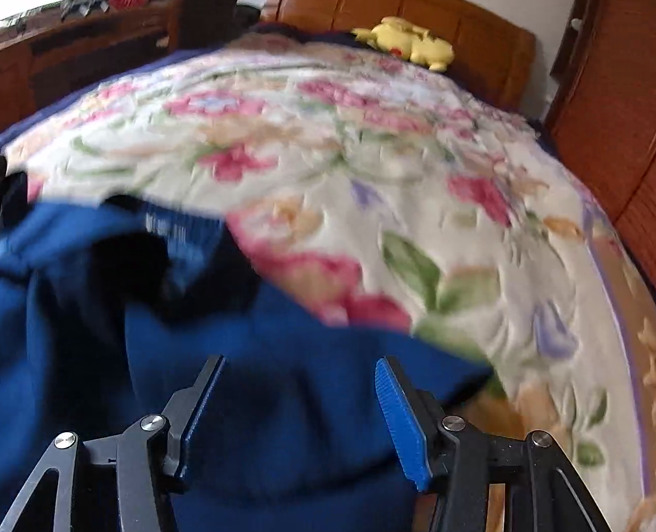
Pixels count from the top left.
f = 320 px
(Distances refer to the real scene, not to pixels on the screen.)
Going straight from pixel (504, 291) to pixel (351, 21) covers 158.0 cm.
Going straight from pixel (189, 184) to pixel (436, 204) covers 32.9 cm.
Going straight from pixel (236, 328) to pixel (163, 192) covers 22.3 cm.
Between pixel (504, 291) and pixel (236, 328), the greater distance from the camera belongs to pixel (504, 291).
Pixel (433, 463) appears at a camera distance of 6.4 cm.
